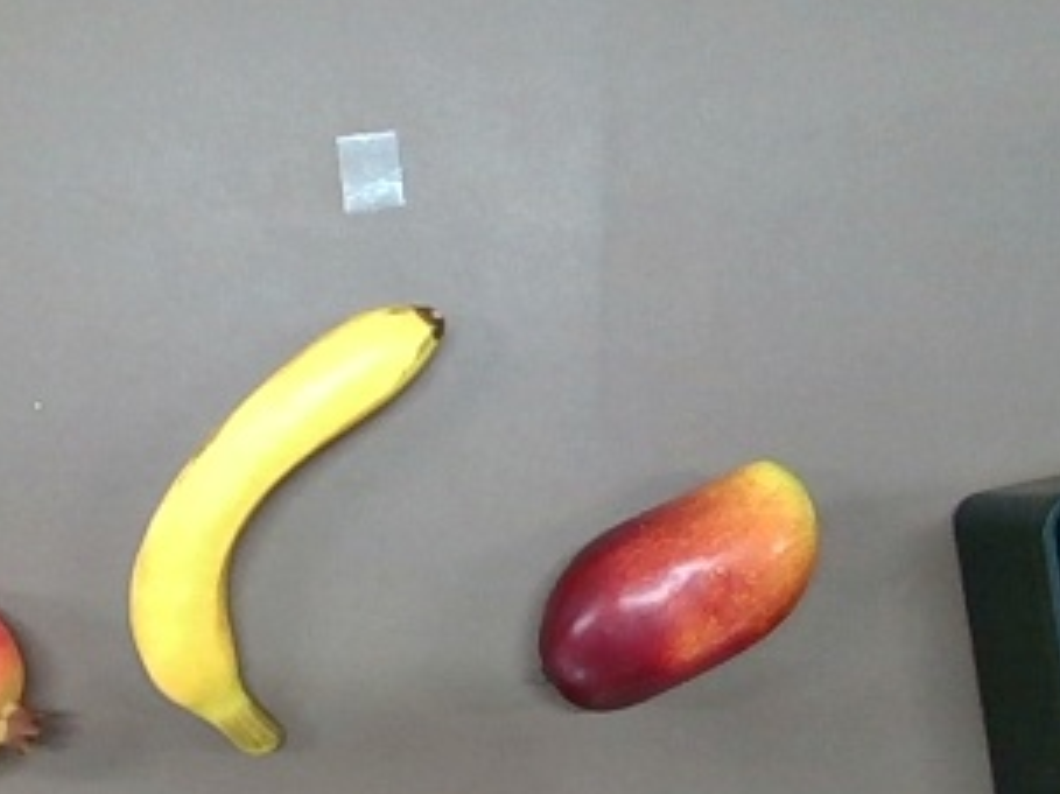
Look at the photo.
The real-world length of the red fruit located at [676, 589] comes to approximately 0.114 m.
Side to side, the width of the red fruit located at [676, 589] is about 0.062 m.
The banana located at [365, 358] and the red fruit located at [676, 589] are 0.144 m apart.
